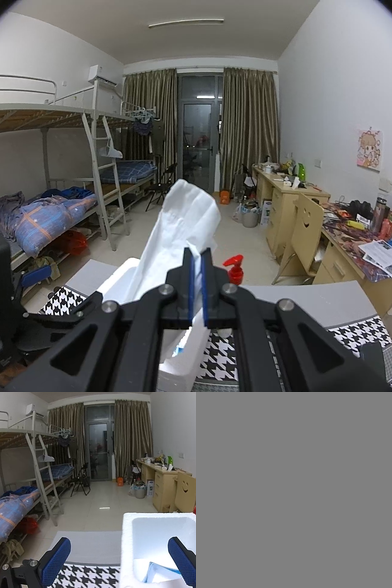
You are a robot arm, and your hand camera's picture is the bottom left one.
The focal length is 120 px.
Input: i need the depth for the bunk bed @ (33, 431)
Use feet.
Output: About 4.6 ft from the camera.
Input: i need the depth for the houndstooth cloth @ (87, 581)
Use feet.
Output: About 0.8 ft from the camera.
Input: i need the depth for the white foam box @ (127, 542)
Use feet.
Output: About 0.5 ft from the camera.
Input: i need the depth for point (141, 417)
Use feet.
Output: About 9.7 ft from the camera.
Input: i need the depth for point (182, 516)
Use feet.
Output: About 0.7 ft from the camera.
